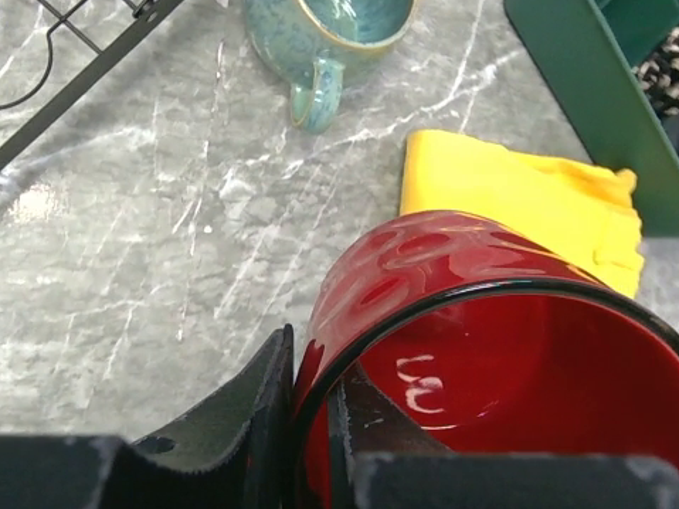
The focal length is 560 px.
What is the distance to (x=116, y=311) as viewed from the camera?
0.348 m

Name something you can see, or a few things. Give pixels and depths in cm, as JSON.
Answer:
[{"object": "red mug", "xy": [451, 277], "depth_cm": 10.6}, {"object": "dish rack", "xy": [50, 109], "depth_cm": 28.3}]

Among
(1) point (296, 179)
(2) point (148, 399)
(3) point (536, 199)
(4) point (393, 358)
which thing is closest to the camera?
(4) point (393, 358)

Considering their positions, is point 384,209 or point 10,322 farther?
point 384,209

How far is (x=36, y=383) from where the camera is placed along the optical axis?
32.6 centimetres

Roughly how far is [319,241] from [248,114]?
103 mm

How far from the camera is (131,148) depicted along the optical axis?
1.172 feet

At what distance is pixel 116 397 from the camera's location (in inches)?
13.59

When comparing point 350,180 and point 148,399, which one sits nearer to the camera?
point 148,399

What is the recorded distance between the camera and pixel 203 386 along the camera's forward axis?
1.210 feet

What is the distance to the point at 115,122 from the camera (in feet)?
1.161

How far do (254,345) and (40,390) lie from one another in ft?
0.444

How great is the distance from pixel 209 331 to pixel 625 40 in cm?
45.2

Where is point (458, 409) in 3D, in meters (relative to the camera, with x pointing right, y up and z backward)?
(0.037, -0.048, -0.171)

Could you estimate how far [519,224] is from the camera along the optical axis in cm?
45.3

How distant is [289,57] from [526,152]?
250 mm

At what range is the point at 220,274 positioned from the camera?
0.378m

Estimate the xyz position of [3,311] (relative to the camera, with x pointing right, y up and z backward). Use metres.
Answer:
(-0.198, -0.033, -0.321)
